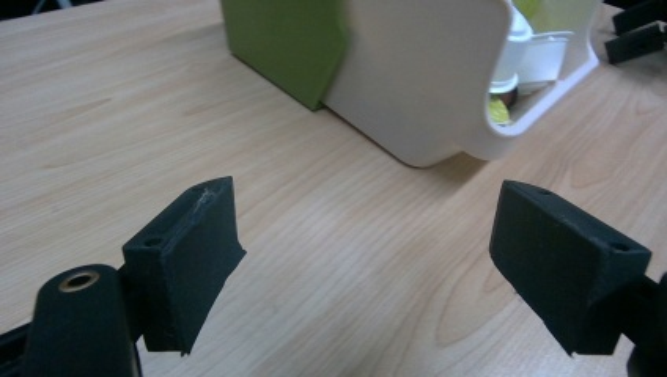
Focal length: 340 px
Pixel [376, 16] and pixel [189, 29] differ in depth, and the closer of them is pixel [376, 16].
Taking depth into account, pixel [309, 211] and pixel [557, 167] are 17.3 centimeters apart.
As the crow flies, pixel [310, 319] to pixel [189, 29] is 32.0 centimeters.
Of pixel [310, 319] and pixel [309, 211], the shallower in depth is pixel [310, 319].
